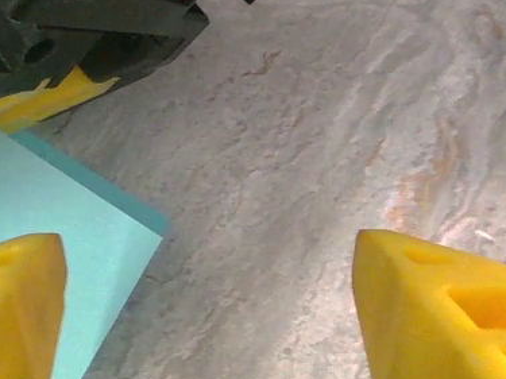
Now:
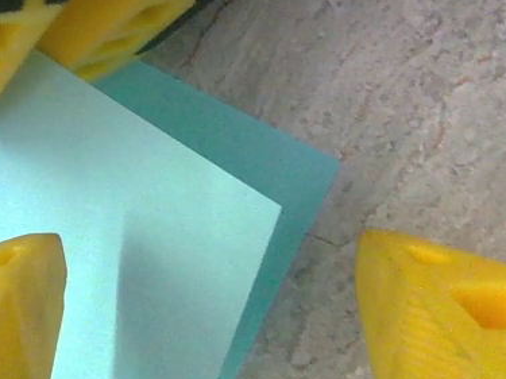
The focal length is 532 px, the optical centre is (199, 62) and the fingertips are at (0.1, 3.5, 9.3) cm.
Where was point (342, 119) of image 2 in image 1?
[174, 188]
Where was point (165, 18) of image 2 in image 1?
[77, 100]
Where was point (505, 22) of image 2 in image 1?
[283, 133]
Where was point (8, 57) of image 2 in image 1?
out of view
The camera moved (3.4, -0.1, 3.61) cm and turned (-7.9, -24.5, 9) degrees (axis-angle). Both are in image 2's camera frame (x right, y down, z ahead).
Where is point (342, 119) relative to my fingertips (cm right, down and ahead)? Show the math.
Same point in image 1: (174, 188)
Lens distortion: small
Without the rotation = (174, 188) rotated by (7.9, 24.5, -9) degrees = (425, 102)
Parallax in x = 425 - 342 = 83 px
Pixels from centre = 425 - 199 = 226 px
Depth = (focal length · move right - pixels from centre · move ahead) / parallax = (532 · 3.4 - 226 · 3.61) / 83 = (1808.8 - 815.86) / 83 = 992.94 / 83 = 12.0 cm
Right of the camera = (x - centre x) · depth / focal length = (342 - 199) · 12.0 / 532 = 3.2 cm
Down from the camera = (y - centre y) · depth / focal length = (119 - 62) · 12.0 / 532 = 1.3 cm
From the fingertips = (right, down, depth) - fingertips = (3.2, 1.3, 12.0) - (0.1, 3.5, 9.3) = (3.1, -2.2, 2.7) cm
Is that point where the fingertips would close? no
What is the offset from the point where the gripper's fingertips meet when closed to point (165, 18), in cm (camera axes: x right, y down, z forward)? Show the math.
Same point in image 1: (77, 100)
Lens distortion: small
Without the rotation = (77, 100) rotated by (7.9, 24.5, -9) degrees = (309, 26)
Parallax in x = 309 - 165 = 144 px
Pixels from centre = 309 - 199 = 110 px
Depth = (focal length · move right - pixels from centre · move ahead) / parallax = (532 · 3.4 - 110 · 3.61) / 144 = (1808.8 - 397.1) / 144 = 1411.7 / 144 = 9.8 cm
Right of the camera = (x - centre x) · depth / focal length = (165 - 199) · 9.8 / 532 = -0.6 cm
Down from the camera = (y - centre y) · depth / focal length = (18 - 62) · 9.8 / 532 = -0.8 cm
From the fingertips = (right, down, depth) - fingertips = (-0.6, -0.8, 9.8) - (0.1, 3.5, 9.3) = (-0.7, -4.3, 0.5) cm
Is that point where the fingertips would close? no
